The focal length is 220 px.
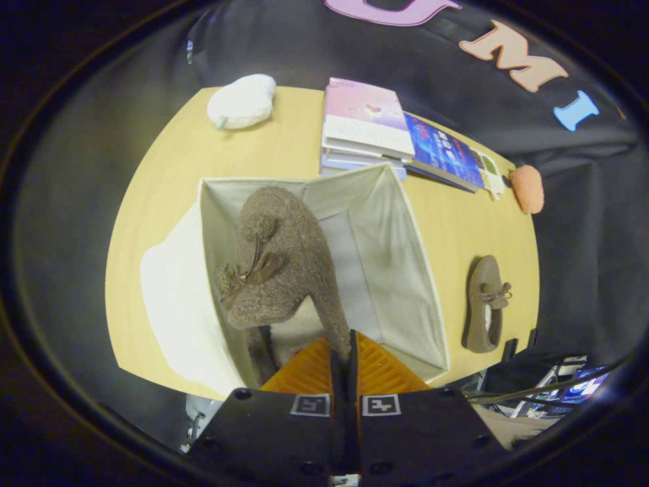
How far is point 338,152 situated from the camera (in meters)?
0.34

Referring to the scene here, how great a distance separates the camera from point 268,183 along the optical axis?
0.20 metres

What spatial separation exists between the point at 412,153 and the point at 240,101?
35.0 cm

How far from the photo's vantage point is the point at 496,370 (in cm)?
101.3

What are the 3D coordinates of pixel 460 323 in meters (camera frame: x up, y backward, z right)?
(-0.187, -0.363, 0.272)

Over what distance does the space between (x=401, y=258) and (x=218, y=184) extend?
20.7 cm

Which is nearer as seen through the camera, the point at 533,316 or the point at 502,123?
the point at 533,316

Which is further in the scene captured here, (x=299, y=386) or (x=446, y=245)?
(x=446, y=245)

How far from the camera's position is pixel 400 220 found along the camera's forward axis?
222 mm

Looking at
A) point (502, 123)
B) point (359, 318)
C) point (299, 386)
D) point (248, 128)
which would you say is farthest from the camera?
point (502, 123)

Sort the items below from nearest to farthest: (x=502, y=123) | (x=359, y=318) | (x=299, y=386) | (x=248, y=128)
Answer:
(x=299, y=386) < (x=359, y=318) < (x=248, y=128) < (x=502, y=123)

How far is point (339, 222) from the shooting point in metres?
0.36

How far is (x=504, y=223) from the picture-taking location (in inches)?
19.35

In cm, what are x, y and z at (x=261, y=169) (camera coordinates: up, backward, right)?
(14.9, -36.2, -11.4)

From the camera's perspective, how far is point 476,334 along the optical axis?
12.63 inches

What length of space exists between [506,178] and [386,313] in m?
0.75

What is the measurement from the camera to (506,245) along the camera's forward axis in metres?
0.47

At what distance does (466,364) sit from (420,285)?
1.182 feet

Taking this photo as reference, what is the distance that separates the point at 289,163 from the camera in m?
0.38

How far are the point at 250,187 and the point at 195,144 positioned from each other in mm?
294

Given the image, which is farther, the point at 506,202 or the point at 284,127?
the point at 506,202

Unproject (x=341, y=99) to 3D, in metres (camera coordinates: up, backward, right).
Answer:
(0.326, -0.347, 0.023)

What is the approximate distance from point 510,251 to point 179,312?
767 mm
